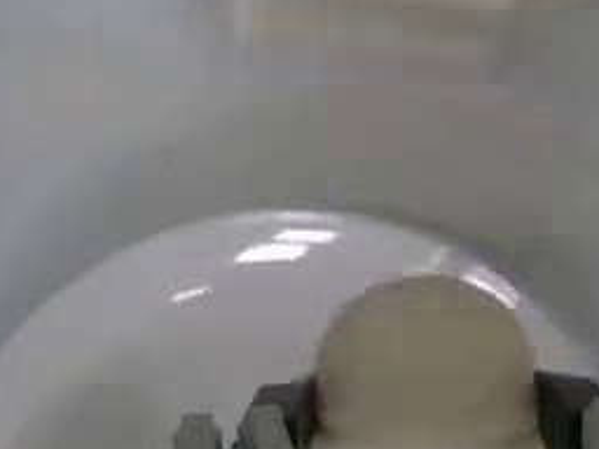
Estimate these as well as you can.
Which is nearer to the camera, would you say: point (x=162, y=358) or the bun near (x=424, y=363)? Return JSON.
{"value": "bun near (x=424, y=363)"}
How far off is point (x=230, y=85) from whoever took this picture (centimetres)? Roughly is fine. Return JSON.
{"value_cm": 37}
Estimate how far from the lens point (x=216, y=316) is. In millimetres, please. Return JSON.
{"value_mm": 344}
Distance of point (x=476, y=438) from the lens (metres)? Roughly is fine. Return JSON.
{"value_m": 0.22}
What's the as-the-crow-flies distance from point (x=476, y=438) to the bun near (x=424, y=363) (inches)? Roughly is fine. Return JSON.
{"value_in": 1}
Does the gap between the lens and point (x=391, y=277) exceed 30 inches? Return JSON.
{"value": false}
